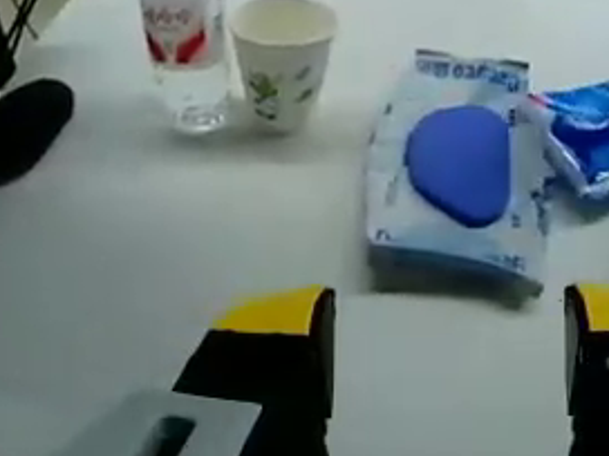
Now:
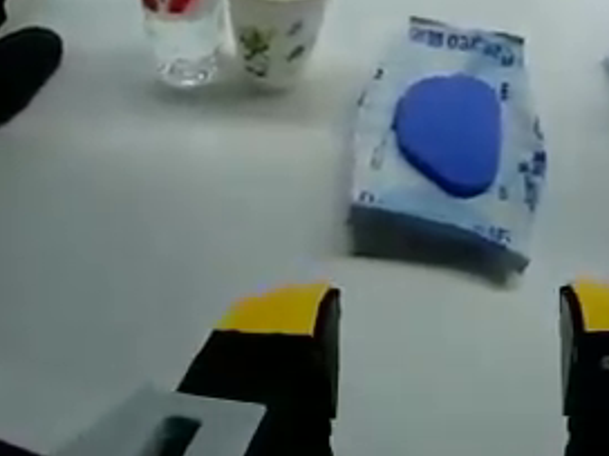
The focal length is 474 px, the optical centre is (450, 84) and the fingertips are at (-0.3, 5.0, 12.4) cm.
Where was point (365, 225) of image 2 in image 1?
[382, 263]
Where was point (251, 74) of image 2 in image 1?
[262, 118]
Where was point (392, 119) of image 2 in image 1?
[404, 154]
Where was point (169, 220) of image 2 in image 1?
[189, 264]
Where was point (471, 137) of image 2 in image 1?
[481, 167]
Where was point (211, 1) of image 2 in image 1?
[218, 49]
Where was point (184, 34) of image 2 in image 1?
[194, 82]
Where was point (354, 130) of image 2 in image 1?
[367, 168]
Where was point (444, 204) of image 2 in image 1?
[458, 236]
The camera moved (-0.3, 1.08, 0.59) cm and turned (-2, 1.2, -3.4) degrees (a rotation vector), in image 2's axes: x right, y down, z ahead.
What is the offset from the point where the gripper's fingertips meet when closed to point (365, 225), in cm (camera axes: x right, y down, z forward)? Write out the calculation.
Match in image 1: (382, 263)
Lens distortion: too large to triangulate
Estimated depth: about 25.8 cm
Right of the camera: about -4.8 cm
Down from the camera: about 8.0 cm
From the fingertips = (right, down, depth) - fingertips = (-4.8, 8.0, 25.8) - (-0.3, 5.0, 12.4) = (-4.5, 3.0, 13.4) cm
If I closed now, would that point be between the fingertips? no
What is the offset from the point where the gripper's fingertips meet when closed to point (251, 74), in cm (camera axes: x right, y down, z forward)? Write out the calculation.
Match in image 1: (262, 118)
Lens distortion: too large to triangulate
Estimated depth: about 30.6 cm
Right of the camera: about -13.6 cm
Down from the camera: about -0.6 cm
From the fingertips = (right, down, depth) - fingertips = (-13.6, -0.6, 30.6) - (-0.3, 5.0, 12.4) = (-13.3, -5.6, 18.2) cm
If I closed now, would that point be between the fingertips? no
